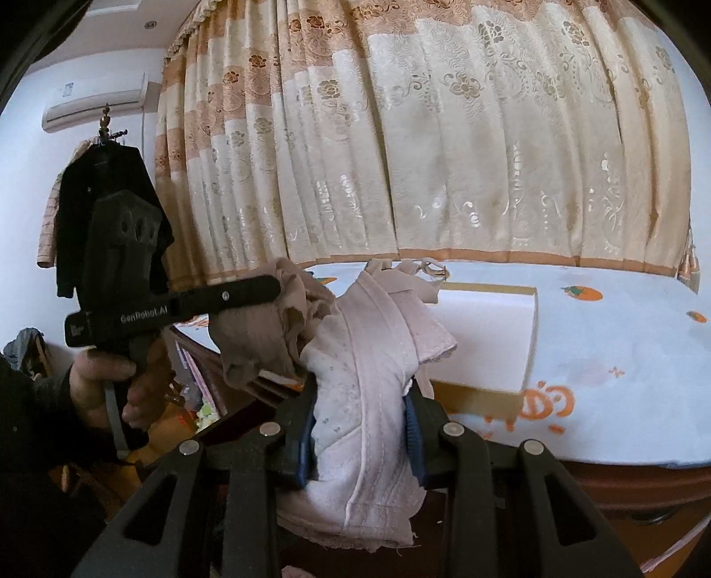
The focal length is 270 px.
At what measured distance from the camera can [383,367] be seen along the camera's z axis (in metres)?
0.100

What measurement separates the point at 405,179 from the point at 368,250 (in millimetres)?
257

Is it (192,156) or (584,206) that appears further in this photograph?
(192,156)

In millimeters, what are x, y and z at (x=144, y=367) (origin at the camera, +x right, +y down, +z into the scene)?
(-169, 48, 162)

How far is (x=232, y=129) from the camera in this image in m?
0.887

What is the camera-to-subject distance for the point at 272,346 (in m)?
0.176

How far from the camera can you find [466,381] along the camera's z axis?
243 mm

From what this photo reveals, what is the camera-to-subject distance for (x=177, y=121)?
1129mm

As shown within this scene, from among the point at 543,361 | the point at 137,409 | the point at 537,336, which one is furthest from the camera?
the point at 537,336

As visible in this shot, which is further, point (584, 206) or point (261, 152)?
point (261, 152)

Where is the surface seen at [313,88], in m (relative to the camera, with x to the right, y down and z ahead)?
(-0.147, -0.698, 0.662)

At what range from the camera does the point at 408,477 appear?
8.6 centimetres

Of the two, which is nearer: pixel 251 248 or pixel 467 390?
pixel 467 390

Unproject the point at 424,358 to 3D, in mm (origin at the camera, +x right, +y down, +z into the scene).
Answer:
(27, 21, 109)

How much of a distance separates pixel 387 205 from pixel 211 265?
109.4 cm

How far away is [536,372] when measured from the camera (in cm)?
22.5

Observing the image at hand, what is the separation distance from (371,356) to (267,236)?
99.3 centimetres

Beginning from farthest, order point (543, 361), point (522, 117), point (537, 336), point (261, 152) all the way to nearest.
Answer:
point (261, 152)
point (522, 117)
point (537, 336)
point (543, 361)

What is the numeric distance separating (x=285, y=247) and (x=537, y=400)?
97.4 cm

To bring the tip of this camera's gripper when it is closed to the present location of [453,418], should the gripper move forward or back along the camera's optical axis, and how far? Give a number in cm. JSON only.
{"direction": "forward", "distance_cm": 7.0}

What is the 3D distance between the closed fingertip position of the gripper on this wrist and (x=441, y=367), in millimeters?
168

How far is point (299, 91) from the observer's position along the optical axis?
67.7 cm

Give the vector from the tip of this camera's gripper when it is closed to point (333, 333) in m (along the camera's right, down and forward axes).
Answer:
(-0.012, -0.025, -0.015)

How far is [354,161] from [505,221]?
456 millimetres

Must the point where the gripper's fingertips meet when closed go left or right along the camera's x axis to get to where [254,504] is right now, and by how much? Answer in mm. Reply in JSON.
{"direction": "left", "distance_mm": 25}

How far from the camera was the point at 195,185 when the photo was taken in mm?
1192

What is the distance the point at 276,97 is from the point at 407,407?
1.076 m
